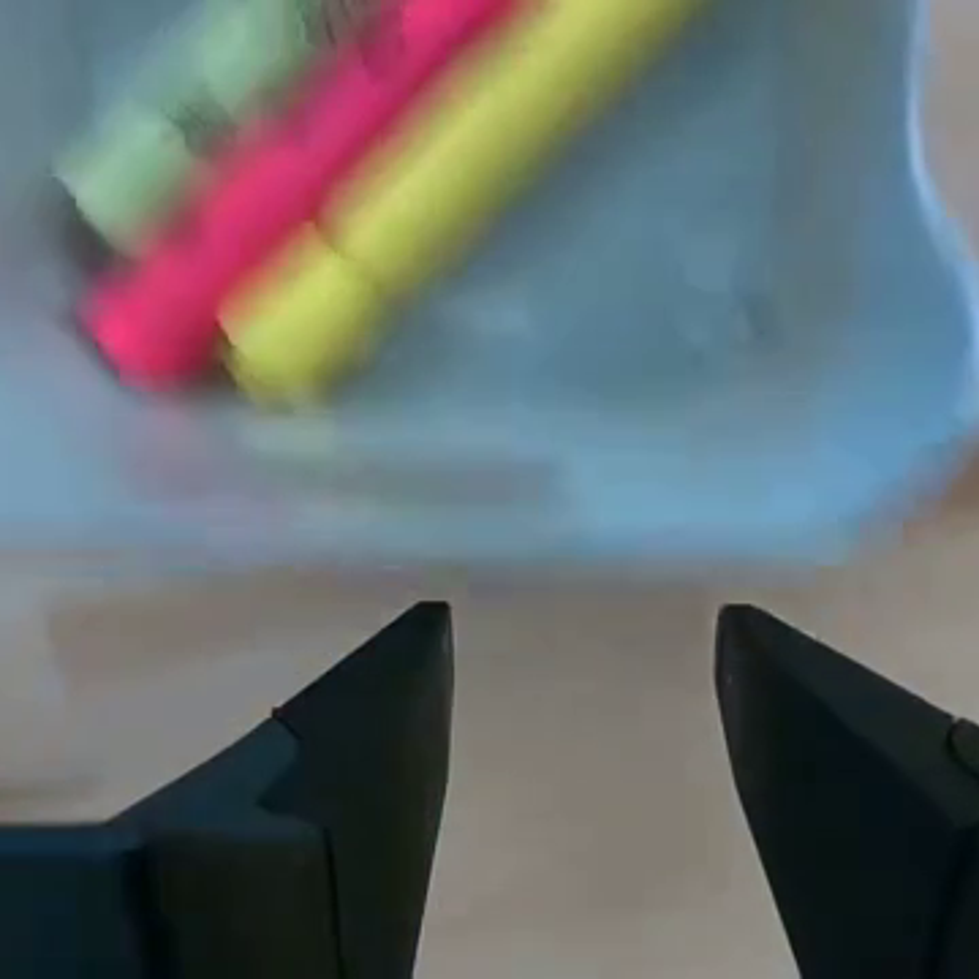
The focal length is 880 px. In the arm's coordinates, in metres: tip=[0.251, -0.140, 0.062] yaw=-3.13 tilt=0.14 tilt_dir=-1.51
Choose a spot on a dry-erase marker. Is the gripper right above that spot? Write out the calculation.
Dry-erase marker: pixel (539, 80)
Spot straight below the gripper: (573, 527)
Gap right in the picture ≈ -0.006 m
Gap up in the picture ≈ 0.078 m
Picture right, in the arm's axes = (cos(yaw), sin(yaw)) = (cos(-3.13), sin(-3.13)) = (-1.000, -0.012)
Picture up, in the arm's axes = (-sin(yaw), cos(yaw)) = (0.012, -1.000)
Move = gap right × picture right + gap up × picture up = -0.006 × (-1.000, -0.012) + 0.078 × (0.012, -1.000) = (0.007, -0.078) m
Goal = tip + move = (0.251, -0.140) + (0.007, -0.078) = (0.258, -0.218) m
Distance to move = √(0.007² + (-0.078)²) = 0.078 m
Lined up (within 0.02 m)? 0.078 ≥ 0.02, so no
